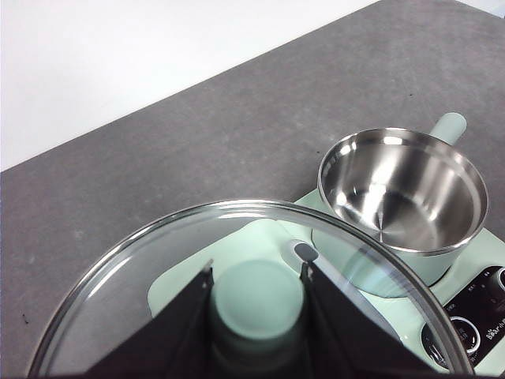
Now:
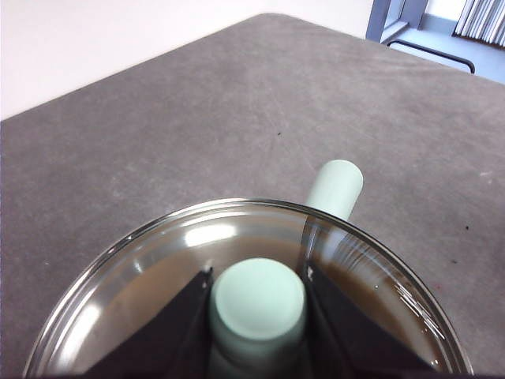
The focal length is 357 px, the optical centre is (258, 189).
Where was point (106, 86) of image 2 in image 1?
[286, 50]
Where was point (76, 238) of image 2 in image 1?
[279, 146]
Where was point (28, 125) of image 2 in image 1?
[241, 75]
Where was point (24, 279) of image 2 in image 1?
[255, 163]
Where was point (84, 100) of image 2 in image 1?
[272, 60]
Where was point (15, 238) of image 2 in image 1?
[246, 141]
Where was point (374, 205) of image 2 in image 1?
[475, 152]
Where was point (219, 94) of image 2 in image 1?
[367, 61]
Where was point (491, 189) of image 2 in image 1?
out of view
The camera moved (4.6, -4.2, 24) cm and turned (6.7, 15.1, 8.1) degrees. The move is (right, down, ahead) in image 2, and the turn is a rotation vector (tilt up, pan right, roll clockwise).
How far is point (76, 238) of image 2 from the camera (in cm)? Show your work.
Match in image 1: (279, 146)
Lens distortion: small
With the camera's turn undone = (279, 146) rotated by (-6.7, -15.1, -8.1) degrees = (181, 192)
Parallax in x = 181 − 76 = 105 px
Pixels from centre = 181 − 258 = -77 px
Depth = (focal length × move right − pixels from centre × move ahead) ÷ parallax = (357 × 4.6 − (-77) × 24) ÷ 105 = (1642.2 − (-1848)) ÷ 105 = 3490.2 ÷ 105 = 33.2 cm
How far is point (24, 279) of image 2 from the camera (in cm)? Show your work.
Match in image 1: (255, 163)
Lens distortion: small
With the camera's turn undone = (255, 163) rotated by (-6.7, -15.1, -8.1) degrees = (158, 212)
Parallax in x = 158 − 24 = 134 px
Pixels from centre = 158 − 258 = -100 px
Depth = (focal length × move right − pixels from centre × move ahead) ÷ parallax = (357 × 4.6 − (-100) × 24) ÷ 134 = (1642.2 − (-2400)) ÷ 134 = 4042.2 ÷ 134 = 30.2 cm
